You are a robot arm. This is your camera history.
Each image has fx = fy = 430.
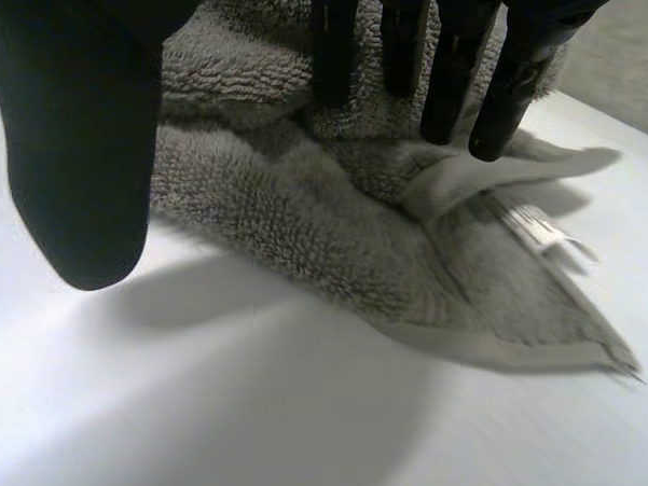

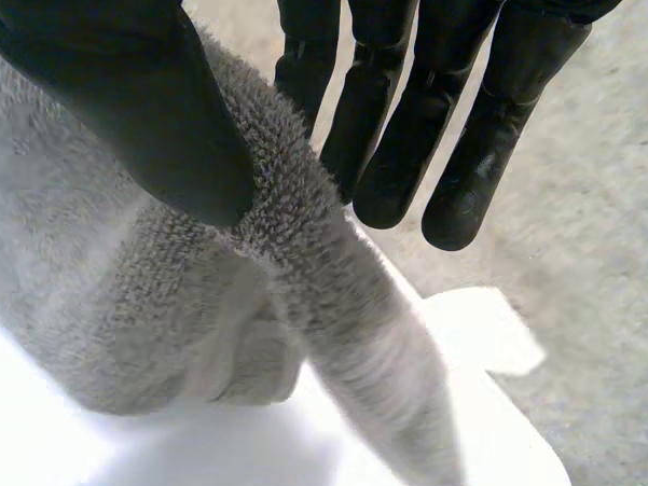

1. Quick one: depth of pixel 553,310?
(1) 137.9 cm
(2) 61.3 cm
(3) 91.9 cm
2
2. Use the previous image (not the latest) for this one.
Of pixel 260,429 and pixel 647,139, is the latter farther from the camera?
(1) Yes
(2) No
1
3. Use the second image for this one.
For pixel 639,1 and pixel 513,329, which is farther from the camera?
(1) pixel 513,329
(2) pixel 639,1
1
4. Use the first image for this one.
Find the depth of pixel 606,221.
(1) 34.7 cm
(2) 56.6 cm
1
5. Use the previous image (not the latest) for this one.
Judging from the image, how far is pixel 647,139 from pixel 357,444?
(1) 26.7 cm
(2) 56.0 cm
2
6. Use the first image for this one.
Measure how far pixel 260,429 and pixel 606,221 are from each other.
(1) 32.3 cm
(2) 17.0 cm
1
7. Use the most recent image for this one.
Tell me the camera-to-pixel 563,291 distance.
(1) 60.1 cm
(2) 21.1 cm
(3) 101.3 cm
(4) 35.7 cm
1
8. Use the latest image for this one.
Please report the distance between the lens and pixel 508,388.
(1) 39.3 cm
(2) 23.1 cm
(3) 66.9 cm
3
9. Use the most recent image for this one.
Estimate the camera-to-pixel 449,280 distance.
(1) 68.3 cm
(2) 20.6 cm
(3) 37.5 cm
1
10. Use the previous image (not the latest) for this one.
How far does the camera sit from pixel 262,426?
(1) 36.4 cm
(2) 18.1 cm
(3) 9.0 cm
2
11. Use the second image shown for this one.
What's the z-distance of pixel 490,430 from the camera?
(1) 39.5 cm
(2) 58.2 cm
2
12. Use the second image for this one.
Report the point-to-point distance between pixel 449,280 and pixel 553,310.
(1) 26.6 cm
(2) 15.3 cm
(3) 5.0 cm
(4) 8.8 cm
2
